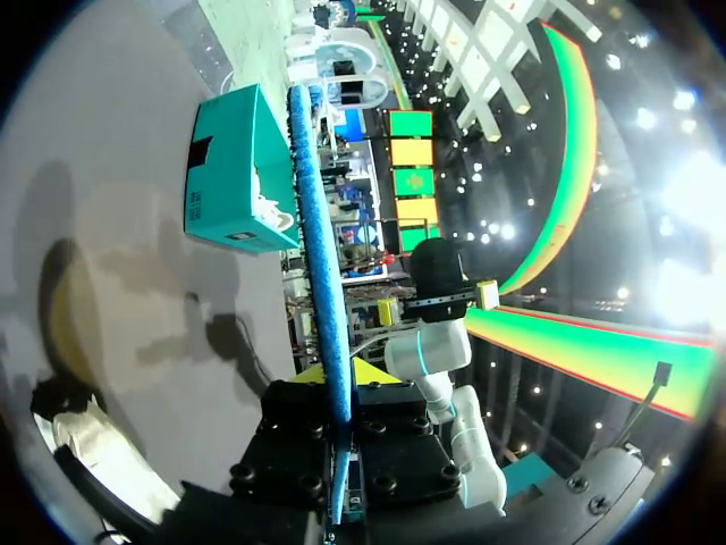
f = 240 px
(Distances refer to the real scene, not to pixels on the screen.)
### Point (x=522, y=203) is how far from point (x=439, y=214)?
3.09 meters.

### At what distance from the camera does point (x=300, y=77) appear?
4.16 meters.

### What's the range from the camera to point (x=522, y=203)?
4.06 meters.

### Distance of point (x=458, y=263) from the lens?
0.29 meters.

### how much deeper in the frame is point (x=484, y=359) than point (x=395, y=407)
5.29 meters.

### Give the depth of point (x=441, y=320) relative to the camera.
0.30 meters.

